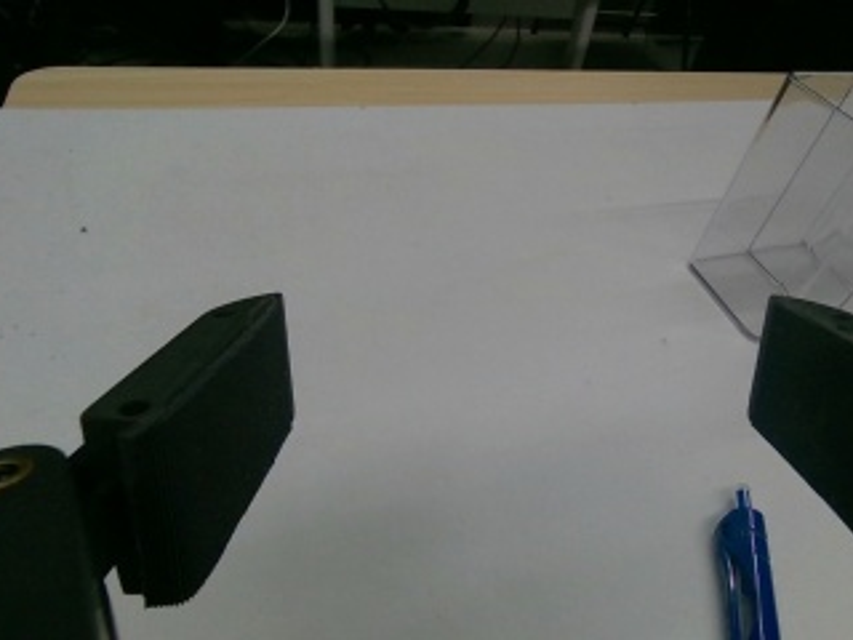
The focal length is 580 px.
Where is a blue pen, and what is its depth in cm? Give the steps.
Location: (742, 534)
Edge pixels: (722, 567), (769, 561)
Apparent size = sqrt((769 - 722)**2 + (567 - 561)**2) = 47 px
Actual size ~ 1.5 cm
Distance from the camera = focal length * actual size / apparent size = 580 * 1.5 / 47 = 18.5 cm
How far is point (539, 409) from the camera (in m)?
0.220
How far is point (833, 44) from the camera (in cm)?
104.3
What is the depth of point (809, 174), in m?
0.227
